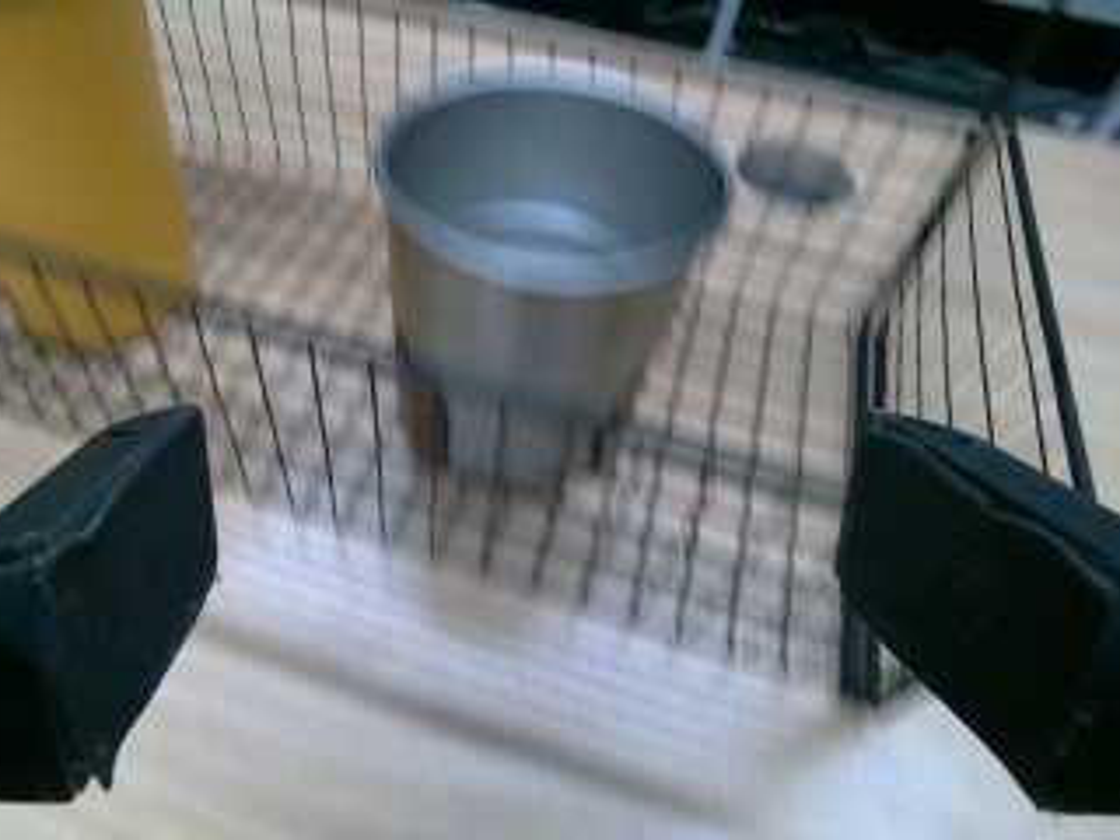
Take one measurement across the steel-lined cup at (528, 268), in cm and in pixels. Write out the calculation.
Physical size ≈ 6.7 cm
Opposite edges: (386, 197), (662, 335)
Apparent size = √((662 − 386)² + (335 − 197)²) = 309 px
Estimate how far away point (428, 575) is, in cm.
20.0
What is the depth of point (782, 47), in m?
1.715
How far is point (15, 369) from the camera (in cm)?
23.7
